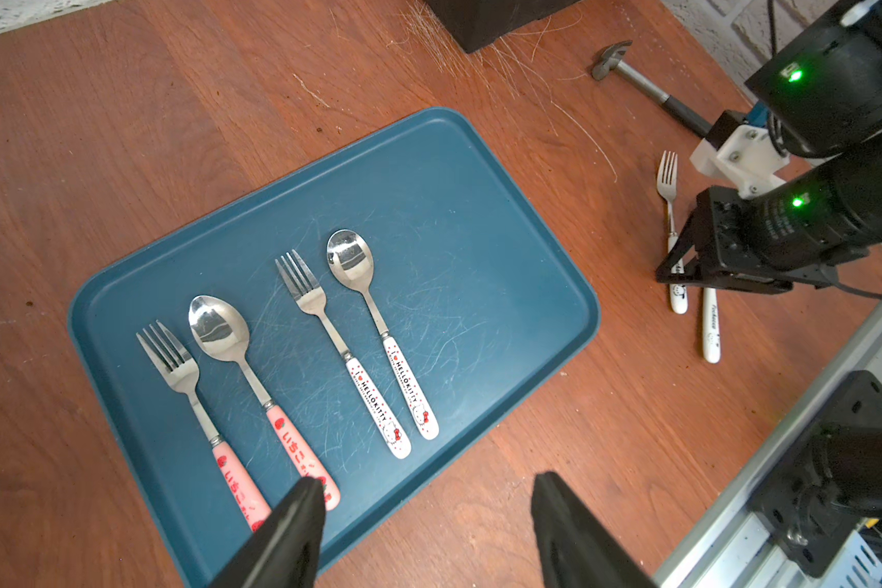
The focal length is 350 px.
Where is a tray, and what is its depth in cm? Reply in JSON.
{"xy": [480, 195], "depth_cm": 35.1}
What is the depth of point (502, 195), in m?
0.355
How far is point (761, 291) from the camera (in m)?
0.303
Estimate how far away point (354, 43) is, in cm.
38.6
